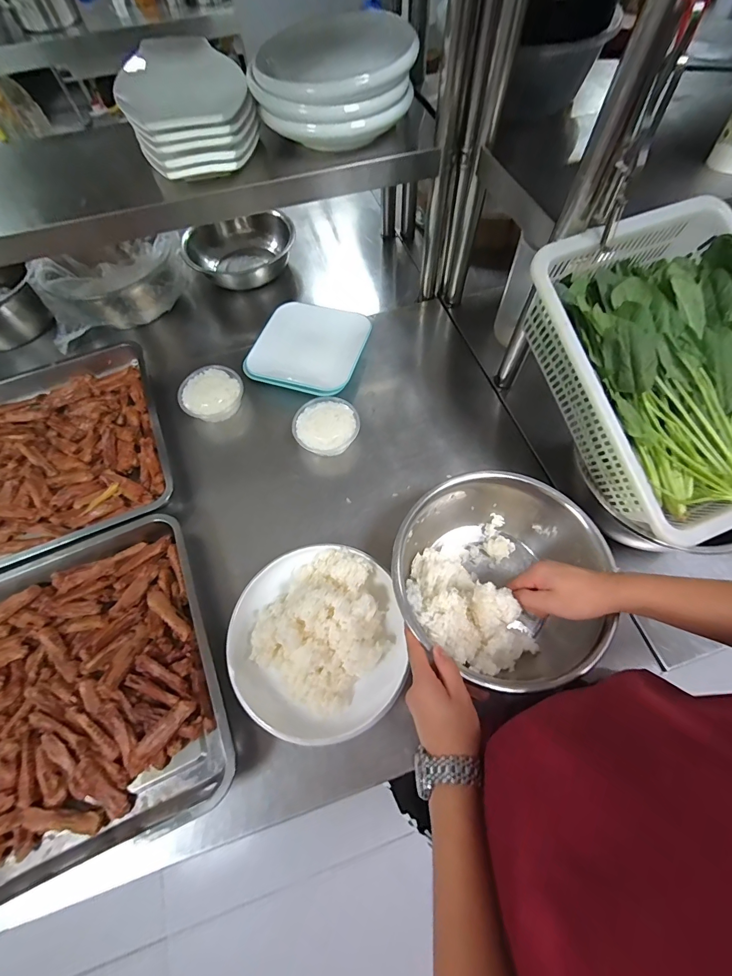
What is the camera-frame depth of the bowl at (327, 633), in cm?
51.3
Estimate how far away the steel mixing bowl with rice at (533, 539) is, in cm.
52.6
